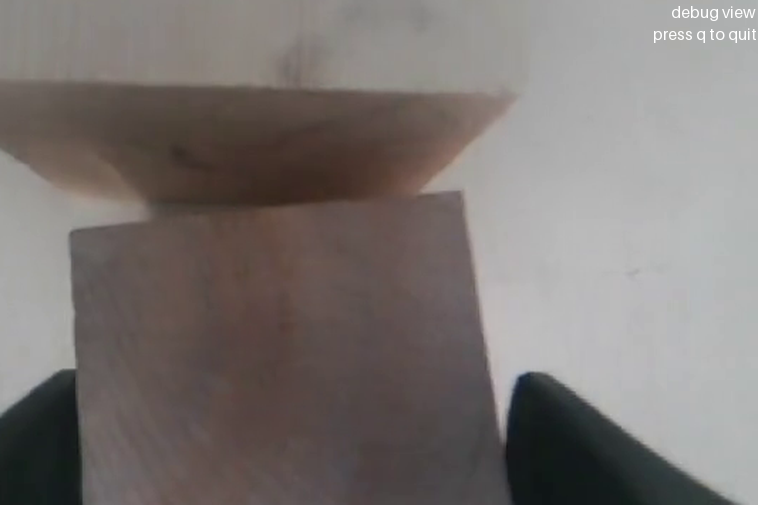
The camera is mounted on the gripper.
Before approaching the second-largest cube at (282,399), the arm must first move 0.002 m to the left and 0.015 m up.
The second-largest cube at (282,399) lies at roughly 0.097 m from the camera.
